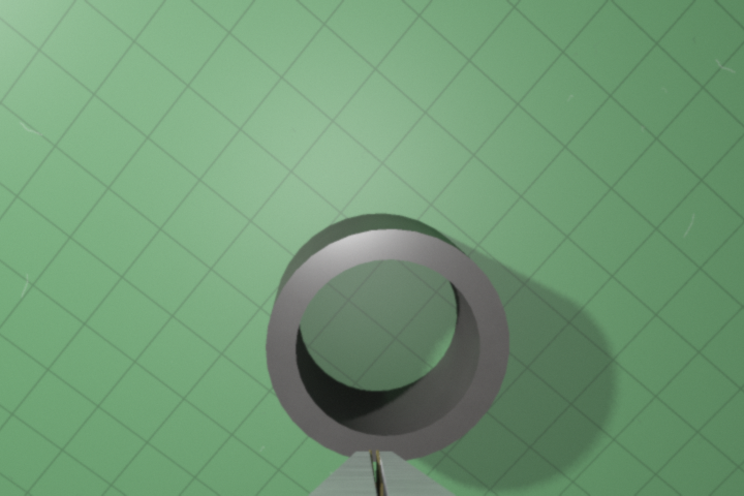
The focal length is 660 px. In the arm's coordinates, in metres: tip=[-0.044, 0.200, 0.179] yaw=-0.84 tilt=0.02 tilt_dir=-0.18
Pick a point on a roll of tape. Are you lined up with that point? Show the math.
Roll of tape: pixel (412, 405)
Going straight down, the gripper lands at: (346, 295)
Gap right in the image ≈ 0.029 m
Gap up in the image ≈ -0.045 m
Image right, in the arm's axes = (cos(yaw), sin(yaw)) = (cos(-0.84), sin(-0.84)) = (0.667, -0.745)
Image up, in the arm's axes = (-sin(yaw), cos(yaw)) = (0.745, 0.667)
Move = gap right × image right + gap up × image up = 0.029 × (0.667, -0.745) + (-0.045) × (0.745, 0.667) = (-0.014, -0.052) m
Target = tip + move = (-0.044, 0.200) + (-0.014, -0.052) = (-0.058, 0.148) m
Distance to move = √((-0.014)² + (-0.052)²) = 0.054 m
Lined up (within 0.02 m)? 0.054 ≥ 0.02, so no
